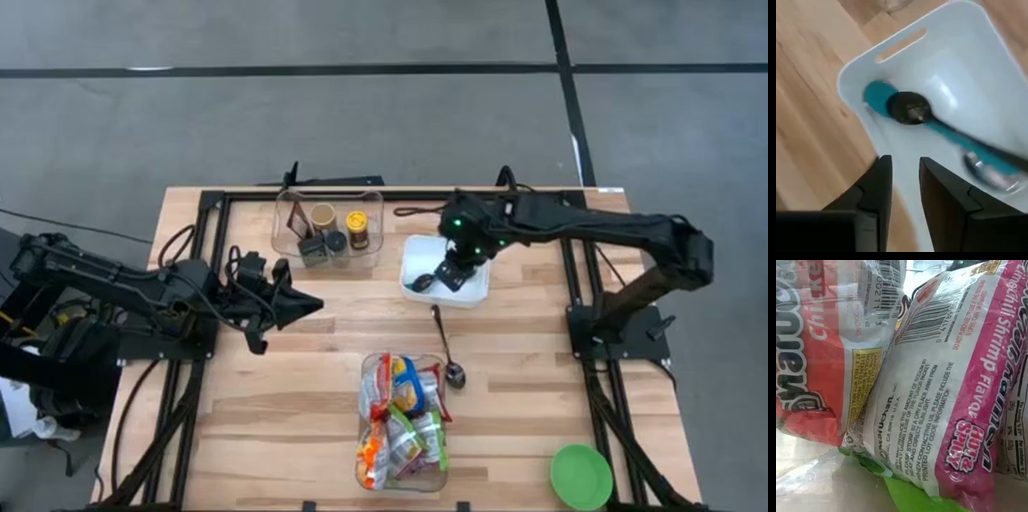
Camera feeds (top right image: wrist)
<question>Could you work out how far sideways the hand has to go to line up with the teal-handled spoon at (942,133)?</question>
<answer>5.1 centimeters to the right.</answer>
